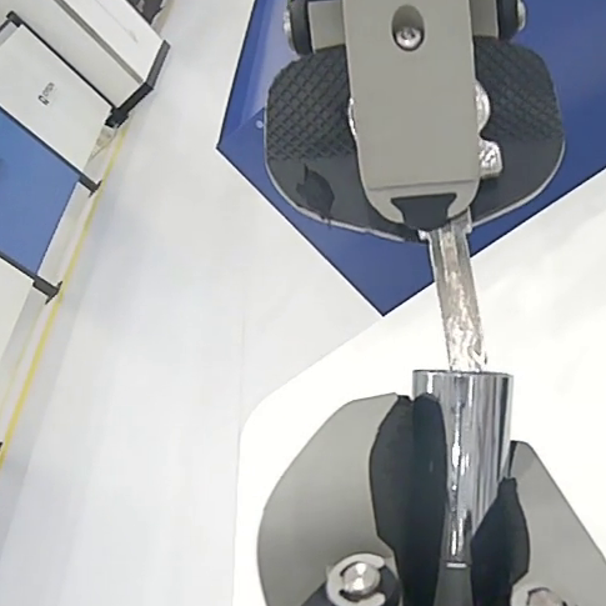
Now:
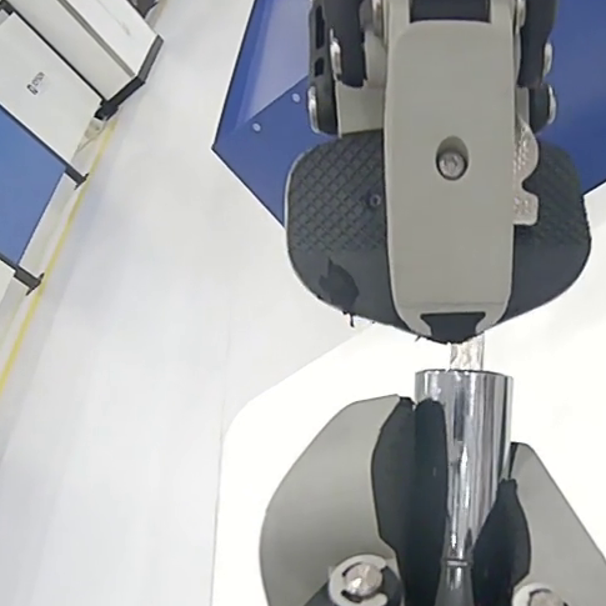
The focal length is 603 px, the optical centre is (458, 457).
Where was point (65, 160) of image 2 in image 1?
[78, 169]
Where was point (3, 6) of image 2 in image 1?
[11, 19]
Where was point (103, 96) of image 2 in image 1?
[112, 104]
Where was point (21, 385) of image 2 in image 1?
[44, 392]
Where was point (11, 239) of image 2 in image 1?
[29, 249]
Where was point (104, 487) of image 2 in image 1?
[127, 490]
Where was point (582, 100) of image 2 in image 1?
[586, 81]
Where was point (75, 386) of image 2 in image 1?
[96, 392]
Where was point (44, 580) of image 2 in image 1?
[72, 583]
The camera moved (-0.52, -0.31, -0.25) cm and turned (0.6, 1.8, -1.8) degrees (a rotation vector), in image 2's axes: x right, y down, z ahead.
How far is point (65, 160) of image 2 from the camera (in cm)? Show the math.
Match in image 1: (78, 169)
Lens distortion: too large to triangulate
Estimated depth: about 468.1 cm
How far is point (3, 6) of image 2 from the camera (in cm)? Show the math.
Match in image 1: (11, 19)
Lens distortion: too large to triangulate
Estimated depth: about 446.2 cm
